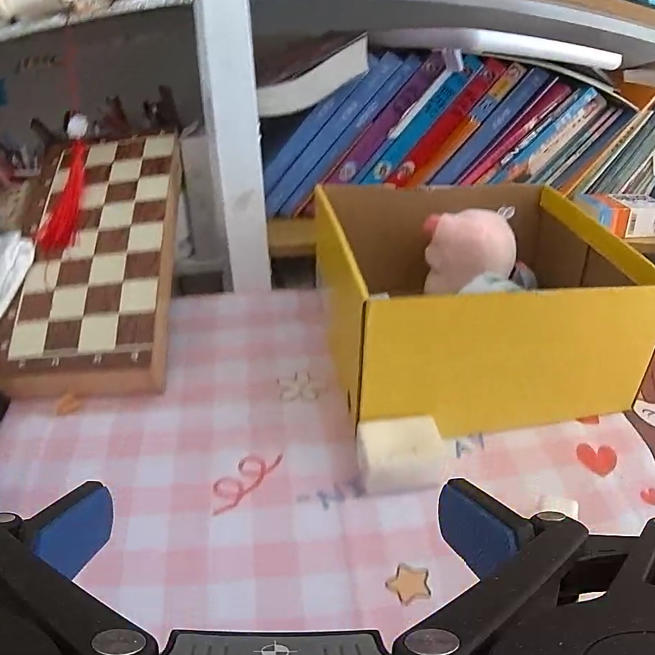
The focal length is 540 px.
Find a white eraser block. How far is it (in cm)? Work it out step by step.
Pixel: (401, 455)
Endpoints: (398, 419), (406, 491)
Apparent size = sqrt((406 - 398)**2 + (491 - 419)**2) = 72 px
True size ~ 4.6 cm
Depth = focal length * true size / apparent size = 540 * 4.6 / 72 = 34.5 cm
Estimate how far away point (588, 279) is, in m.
0.409
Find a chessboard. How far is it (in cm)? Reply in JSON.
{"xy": [87, 319], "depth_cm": 40.2}
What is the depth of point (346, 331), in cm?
36.0
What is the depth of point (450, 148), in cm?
54.1
